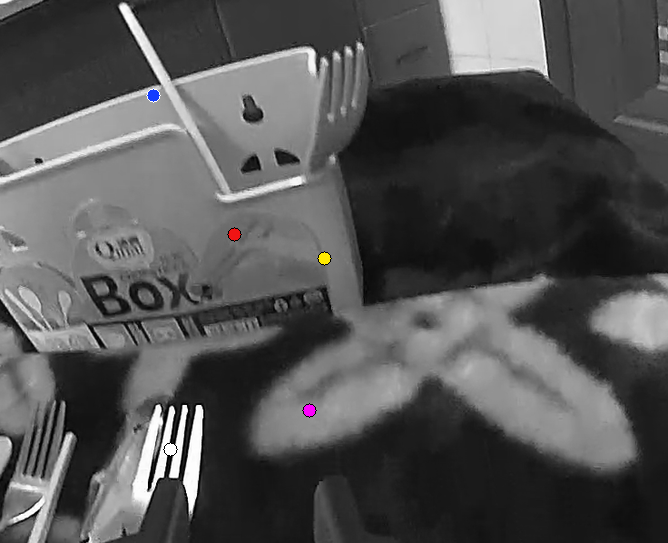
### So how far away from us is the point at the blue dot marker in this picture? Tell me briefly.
Approximately 247mm.

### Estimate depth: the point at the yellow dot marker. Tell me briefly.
Somewhere near 237mm.

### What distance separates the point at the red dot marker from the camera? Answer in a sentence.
The point at the red dot marker sits about 224mm away.

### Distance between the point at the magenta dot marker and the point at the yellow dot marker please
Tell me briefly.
About 67mm apart.

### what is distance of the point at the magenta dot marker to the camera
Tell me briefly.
201mm from the camera.

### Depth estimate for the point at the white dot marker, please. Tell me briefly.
Looks like 190mm.

